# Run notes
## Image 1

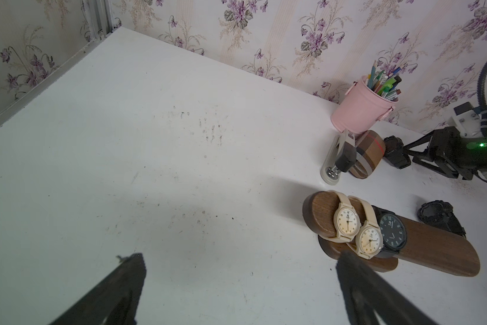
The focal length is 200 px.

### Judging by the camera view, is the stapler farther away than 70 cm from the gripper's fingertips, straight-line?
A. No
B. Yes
A

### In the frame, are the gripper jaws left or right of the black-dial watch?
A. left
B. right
A

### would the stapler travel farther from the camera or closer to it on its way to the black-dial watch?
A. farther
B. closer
B

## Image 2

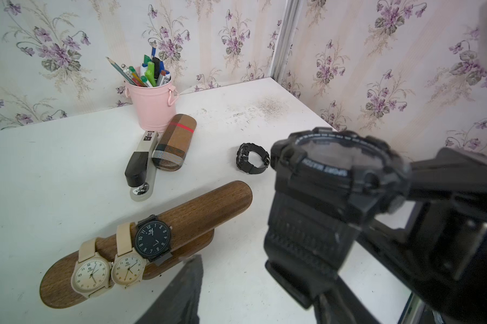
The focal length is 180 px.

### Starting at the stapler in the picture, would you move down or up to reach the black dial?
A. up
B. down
B

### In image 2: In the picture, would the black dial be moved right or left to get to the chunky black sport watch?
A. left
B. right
B

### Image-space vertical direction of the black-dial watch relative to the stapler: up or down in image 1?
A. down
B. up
A

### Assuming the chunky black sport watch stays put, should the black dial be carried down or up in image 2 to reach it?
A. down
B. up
B

